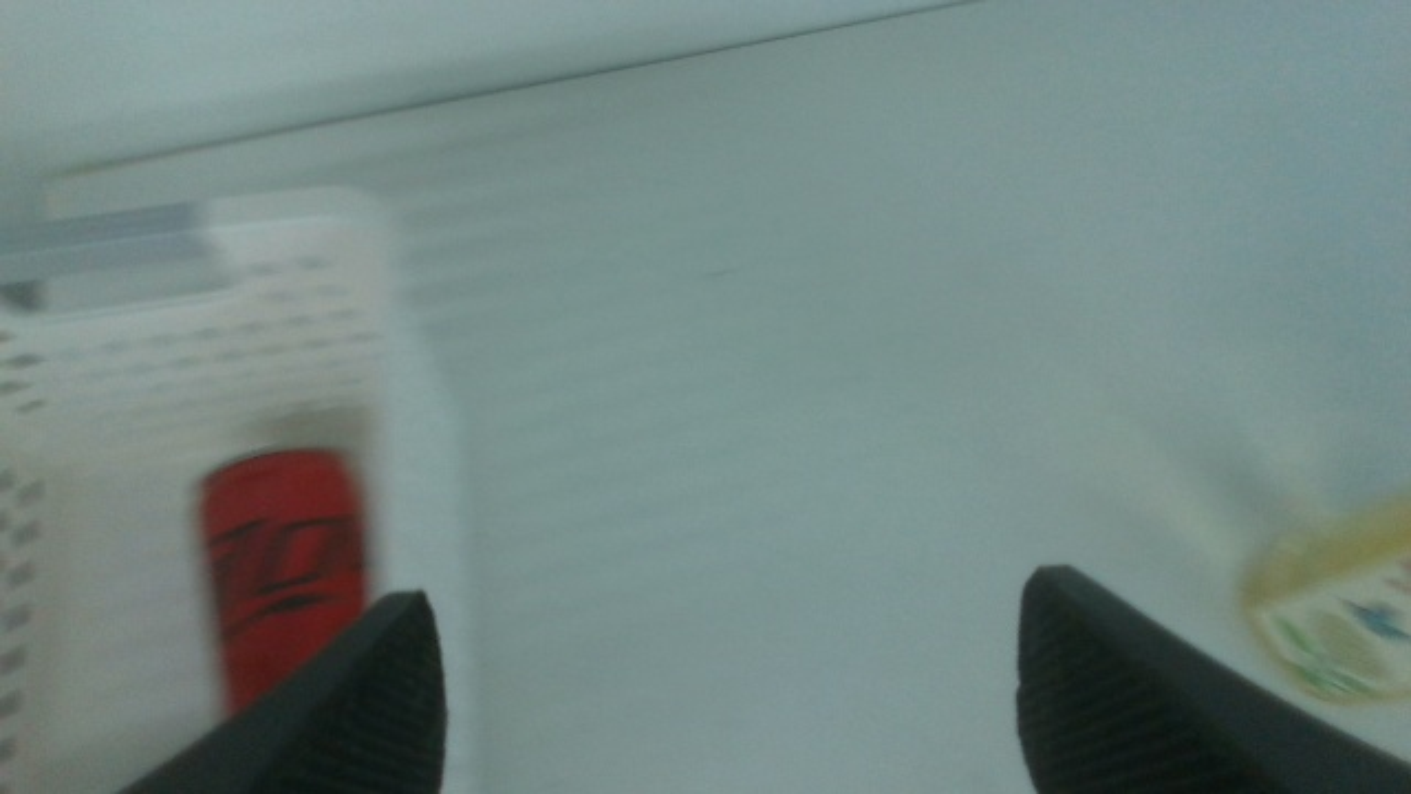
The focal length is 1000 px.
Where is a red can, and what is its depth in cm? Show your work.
Location: (281, 506)
Edges: (213, 588), (361, 567)
Apparent span = sqrt((361 - 213)**2 + (588 - 567)**2) = 149 px
True span ~ 5.0 cm
Depth = focal length * true span / apparent span = 1000 * 5.0 / 149 = 33.6 cm
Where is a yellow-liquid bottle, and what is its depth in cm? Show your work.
Location: (1330, 583)
Edges: (1327, 528), (1327, 698)
Apparent span = 698 - 528 = 170 px
True span ~ 6.2 cm
Depth = focal length * true span / apparent span = 1000 * 6.2 / 170 = 36.5 cm
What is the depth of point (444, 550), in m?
0.384
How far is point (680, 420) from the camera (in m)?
0.418
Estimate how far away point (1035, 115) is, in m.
0.466
